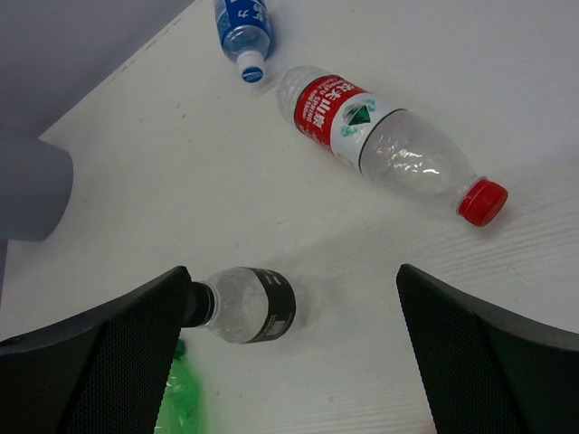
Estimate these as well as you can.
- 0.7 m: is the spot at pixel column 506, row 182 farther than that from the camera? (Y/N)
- N
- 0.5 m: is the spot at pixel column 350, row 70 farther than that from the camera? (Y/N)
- N
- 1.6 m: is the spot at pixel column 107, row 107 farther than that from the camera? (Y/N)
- N
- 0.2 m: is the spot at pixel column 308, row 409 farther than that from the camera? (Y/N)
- Y
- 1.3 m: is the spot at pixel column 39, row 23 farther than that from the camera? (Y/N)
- N
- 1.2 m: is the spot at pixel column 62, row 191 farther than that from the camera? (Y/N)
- N
